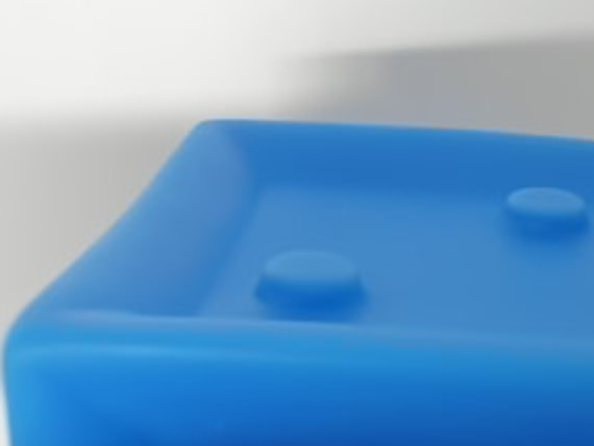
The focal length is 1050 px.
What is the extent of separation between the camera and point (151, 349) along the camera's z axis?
7.0 cm

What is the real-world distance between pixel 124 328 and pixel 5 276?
0.300 ft

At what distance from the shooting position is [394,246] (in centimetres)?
8.6

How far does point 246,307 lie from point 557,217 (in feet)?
0.09

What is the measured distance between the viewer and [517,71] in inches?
5.43

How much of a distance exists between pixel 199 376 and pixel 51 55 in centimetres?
8.7

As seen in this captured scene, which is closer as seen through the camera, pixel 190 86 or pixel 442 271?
pixel 442 271

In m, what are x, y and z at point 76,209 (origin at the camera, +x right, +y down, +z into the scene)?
(-0.030, -0.002, 0.153)

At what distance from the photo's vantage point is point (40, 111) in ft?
0.49

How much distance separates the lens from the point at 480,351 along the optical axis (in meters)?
0.07

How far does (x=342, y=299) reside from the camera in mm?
77

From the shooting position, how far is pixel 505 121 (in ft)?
0.46

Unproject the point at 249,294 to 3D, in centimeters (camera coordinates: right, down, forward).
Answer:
(-0.3, 0.5, 7.9)

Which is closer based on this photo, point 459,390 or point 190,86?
point 459,390

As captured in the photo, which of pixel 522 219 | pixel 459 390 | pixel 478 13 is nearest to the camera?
pixel 459 390

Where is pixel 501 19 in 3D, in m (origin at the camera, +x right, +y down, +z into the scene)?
(0.027, -0.027, 0.136)

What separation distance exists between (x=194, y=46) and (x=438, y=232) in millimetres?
65

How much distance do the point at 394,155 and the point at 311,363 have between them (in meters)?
0.04

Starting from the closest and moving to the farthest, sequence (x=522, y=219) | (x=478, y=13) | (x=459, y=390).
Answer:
(x=459, y=390), (x=522, y=219), (x=478, y=13)

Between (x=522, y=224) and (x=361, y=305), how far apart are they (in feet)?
0.07

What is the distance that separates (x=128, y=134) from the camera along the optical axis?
0.486 feet

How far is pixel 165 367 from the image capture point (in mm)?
70
